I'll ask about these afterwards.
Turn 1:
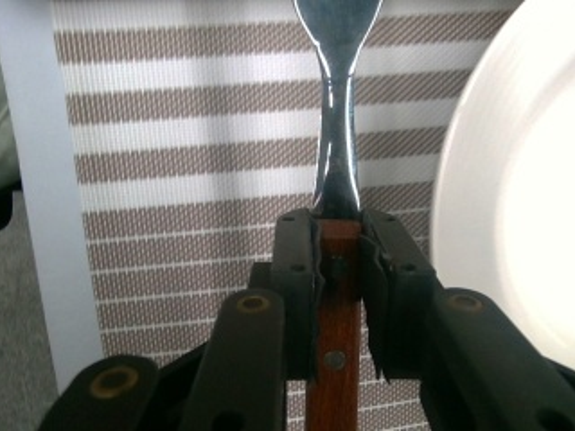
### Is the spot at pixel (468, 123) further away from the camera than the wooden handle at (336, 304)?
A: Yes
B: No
A

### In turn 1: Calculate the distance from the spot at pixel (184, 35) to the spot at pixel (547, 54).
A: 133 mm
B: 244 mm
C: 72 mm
A

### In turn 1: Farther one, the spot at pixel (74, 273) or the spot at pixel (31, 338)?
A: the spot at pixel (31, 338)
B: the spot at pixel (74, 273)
A

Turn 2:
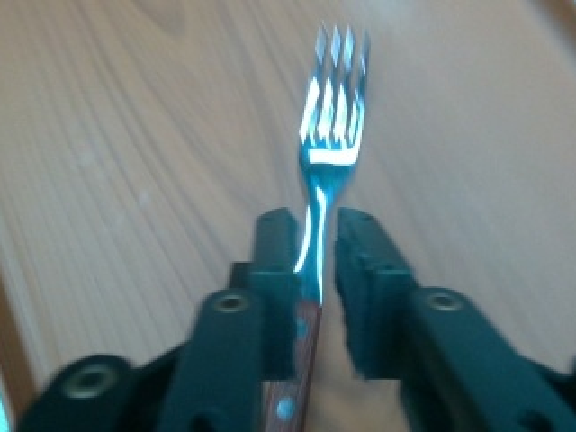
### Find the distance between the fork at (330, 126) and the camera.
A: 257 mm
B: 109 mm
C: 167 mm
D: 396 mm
C

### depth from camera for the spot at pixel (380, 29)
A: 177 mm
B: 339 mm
A

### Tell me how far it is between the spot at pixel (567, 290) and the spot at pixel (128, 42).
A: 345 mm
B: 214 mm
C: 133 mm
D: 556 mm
B

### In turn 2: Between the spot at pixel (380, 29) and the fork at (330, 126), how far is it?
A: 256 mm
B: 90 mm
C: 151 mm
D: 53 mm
D

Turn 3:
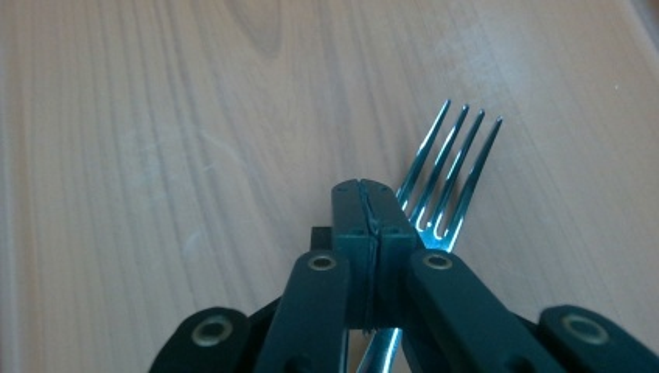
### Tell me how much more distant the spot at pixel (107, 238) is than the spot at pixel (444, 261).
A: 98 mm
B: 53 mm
B

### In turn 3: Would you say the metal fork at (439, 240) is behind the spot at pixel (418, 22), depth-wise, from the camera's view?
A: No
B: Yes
A

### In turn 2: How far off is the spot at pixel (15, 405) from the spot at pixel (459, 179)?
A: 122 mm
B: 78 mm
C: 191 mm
C

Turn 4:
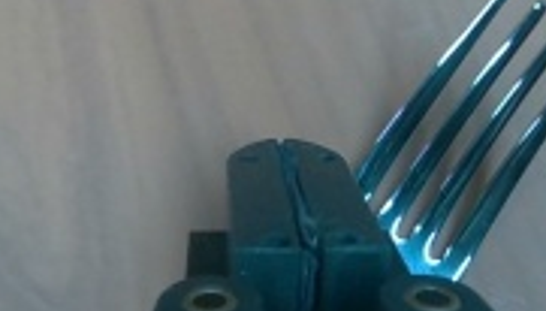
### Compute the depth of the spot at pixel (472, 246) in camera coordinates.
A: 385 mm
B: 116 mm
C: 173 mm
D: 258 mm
B

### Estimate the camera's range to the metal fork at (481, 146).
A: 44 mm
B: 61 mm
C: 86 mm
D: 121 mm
D

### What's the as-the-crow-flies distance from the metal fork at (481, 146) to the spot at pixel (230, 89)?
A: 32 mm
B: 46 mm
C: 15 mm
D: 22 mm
B

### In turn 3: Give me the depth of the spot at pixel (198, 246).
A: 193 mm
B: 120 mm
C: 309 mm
B

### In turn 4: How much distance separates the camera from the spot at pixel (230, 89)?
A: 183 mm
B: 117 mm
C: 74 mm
B

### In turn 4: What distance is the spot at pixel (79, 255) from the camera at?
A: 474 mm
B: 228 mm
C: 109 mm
C

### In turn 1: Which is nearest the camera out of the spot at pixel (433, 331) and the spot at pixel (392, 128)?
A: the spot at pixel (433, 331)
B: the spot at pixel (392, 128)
A

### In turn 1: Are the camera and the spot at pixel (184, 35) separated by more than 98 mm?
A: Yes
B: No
A

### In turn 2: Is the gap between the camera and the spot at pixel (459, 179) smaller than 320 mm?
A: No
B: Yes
B

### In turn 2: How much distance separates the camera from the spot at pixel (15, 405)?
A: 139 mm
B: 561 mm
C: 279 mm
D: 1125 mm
A

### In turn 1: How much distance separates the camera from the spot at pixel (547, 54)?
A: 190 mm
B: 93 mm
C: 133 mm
C

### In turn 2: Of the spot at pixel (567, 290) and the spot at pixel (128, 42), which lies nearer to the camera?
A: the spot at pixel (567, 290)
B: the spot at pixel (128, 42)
A

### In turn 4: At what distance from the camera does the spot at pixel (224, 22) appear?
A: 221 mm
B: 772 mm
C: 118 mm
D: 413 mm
C

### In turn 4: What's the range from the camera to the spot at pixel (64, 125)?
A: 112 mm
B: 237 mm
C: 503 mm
A

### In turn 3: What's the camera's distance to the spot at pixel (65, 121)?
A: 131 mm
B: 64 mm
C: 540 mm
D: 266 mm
A

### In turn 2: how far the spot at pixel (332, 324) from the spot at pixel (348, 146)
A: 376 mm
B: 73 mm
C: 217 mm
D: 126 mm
B

